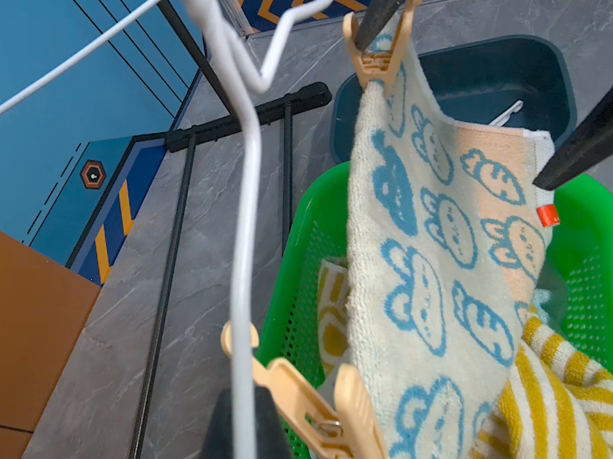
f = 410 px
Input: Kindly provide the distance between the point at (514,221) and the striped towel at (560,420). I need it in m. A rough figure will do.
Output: ~0.11 metres.
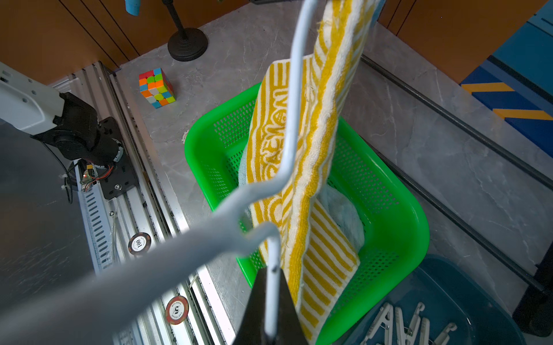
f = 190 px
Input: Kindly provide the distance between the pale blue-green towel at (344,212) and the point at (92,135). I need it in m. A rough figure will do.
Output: ~0.49 metres.
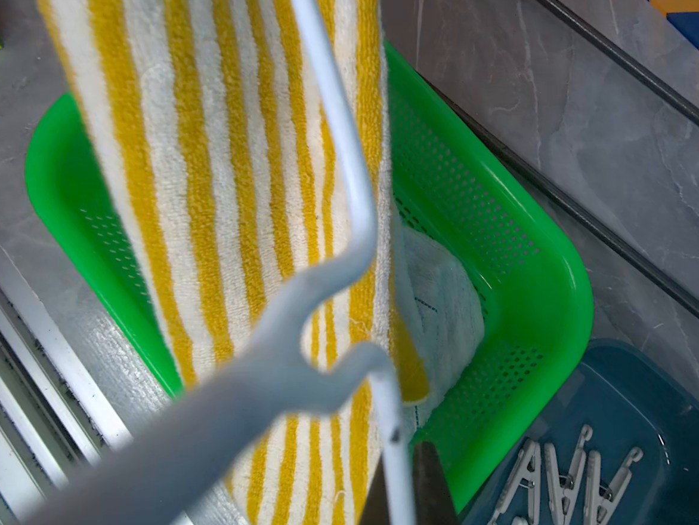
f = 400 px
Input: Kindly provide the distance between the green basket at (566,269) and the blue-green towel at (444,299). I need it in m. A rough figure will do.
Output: ~0.11 metres.
